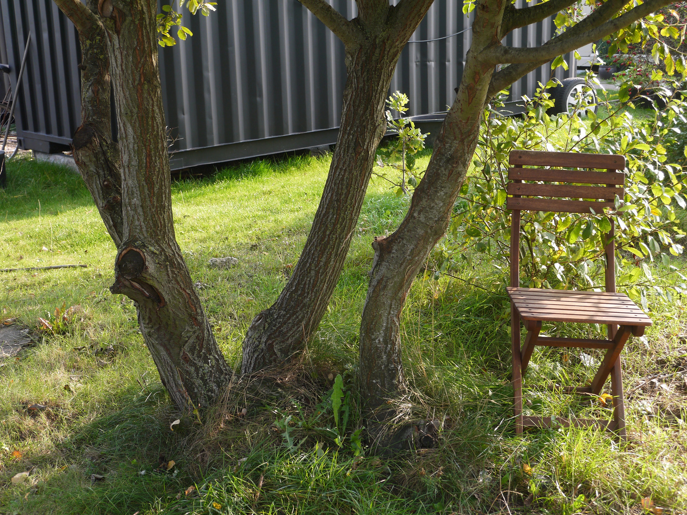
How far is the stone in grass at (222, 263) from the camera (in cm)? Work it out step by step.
Edges: (208, 264), (238, 262)
Actual size ≈ 25.9 cm
Size in the image = √((238 − 208)² + (264 − 262)²) = 30 px
Focal length ≈ 540 px
Depth = focal length × actual size ÷ size in the image = 540 × 25.9 ÷ 30 = 466.2 cm
